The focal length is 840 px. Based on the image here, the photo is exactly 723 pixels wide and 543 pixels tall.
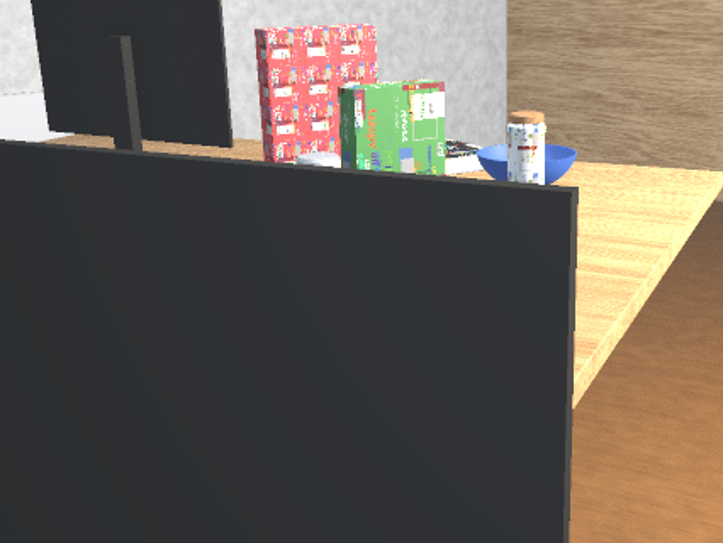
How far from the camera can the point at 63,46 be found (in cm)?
180.8

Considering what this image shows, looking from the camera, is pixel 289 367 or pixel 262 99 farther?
pixel 262 99

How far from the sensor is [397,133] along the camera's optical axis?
1.279 m

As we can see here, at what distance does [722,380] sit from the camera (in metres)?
2.497

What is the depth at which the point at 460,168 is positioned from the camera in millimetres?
1659

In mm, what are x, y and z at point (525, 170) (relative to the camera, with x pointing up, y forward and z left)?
(167, 1377, -271)

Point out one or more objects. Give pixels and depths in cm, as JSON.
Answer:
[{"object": "monitor", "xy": [134, 55], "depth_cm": 169.7}, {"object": "jar", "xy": [526, 148], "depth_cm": 136.5}]

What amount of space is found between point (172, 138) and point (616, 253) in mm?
955

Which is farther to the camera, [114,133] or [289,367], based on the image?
[114,133]

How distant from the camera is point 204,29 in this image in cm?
157.6

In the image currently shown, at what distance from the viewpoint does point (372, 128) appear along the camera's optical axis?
49.46 inches

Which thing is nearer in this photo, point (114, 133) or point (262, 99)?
point (262, 99)

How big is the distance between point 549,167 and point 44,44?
1.122 m

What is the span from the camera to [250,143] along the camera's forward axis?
2084mm

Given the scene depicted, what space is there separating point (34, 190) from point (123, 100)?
0.765m

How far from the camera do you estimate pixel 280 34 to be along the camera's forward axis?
137.5cm

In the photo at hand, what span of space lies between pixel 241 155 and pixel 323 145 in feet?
1.707

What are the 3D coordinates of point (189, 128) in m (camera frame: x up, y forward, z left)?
(0.283, 1.671, 0.338)
